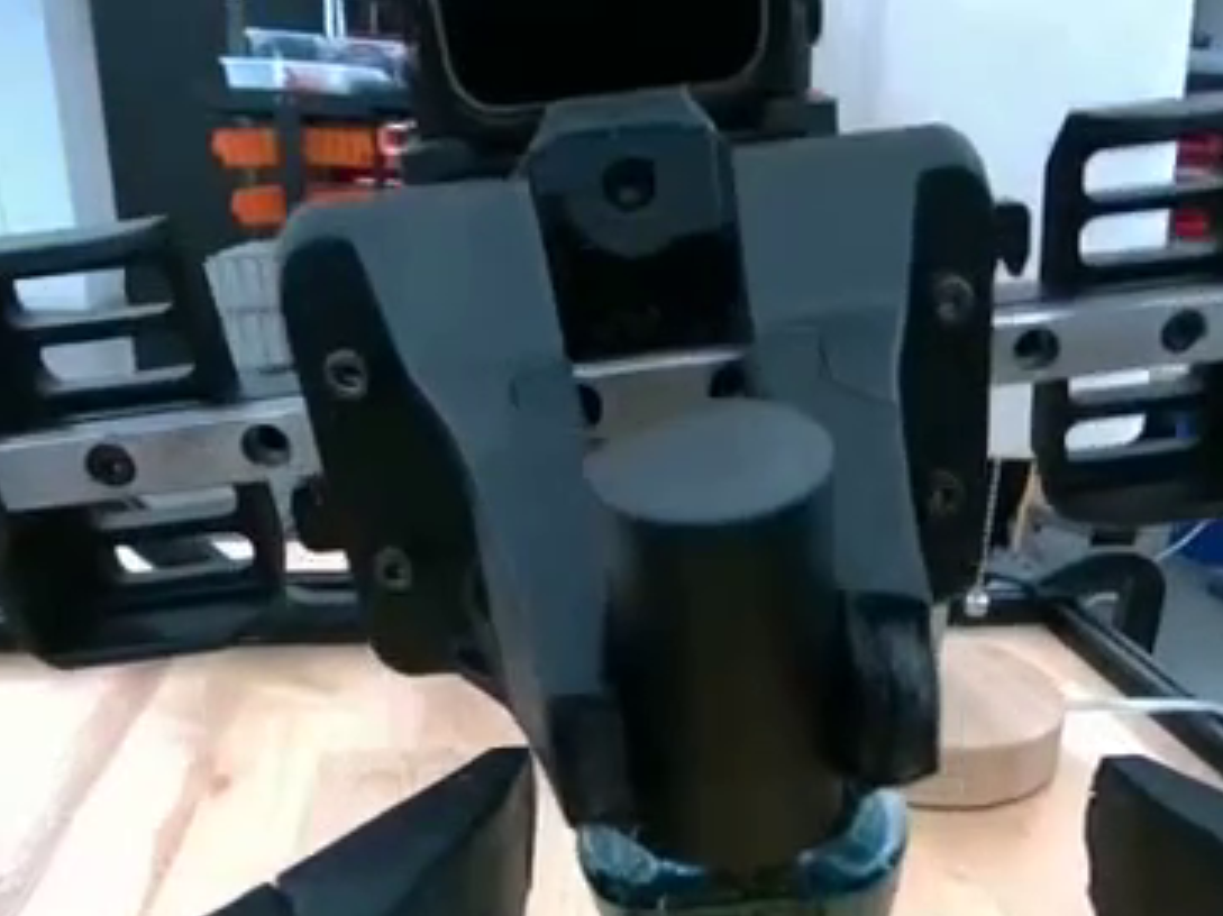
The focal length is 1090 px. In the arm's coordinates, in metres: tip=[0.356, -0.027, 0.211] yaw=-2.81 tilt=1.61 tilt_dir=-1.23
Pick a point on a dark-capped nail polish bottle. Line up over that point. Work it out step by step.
Dark-capped nail polish bottle: pixel (742, 904)
Where the gripper would land: (803, 789)
Gap right in the image ≈ -0.008 m
Gap up in the image ≈ -0.028 m
Image right, in the arm's axes = (cos(yaw), sin(yaw)) = (cos(-2.81), sin(-2.81)) = (-0.946, -0.326)
Image up, in the arm's axes = (-sin(yaw), cos(yaw)) = (0.326, -0.946)
Move = gap right × image right + gap up × image up = -0.008 × (-0.946, -0.326) + (-0.028) × (0.326, -0.946) = (-0.002, 0.029) m
New position = tip + move = (0.356, -0.027) + (-0.002, 0.029) = (0.354, 0.002) m
Distance to move = √((-0.002)² + 0.029²) = 0.029 m
Lined up before the move (within 0.02 m)? 0.029 ≥ 0.02, so no
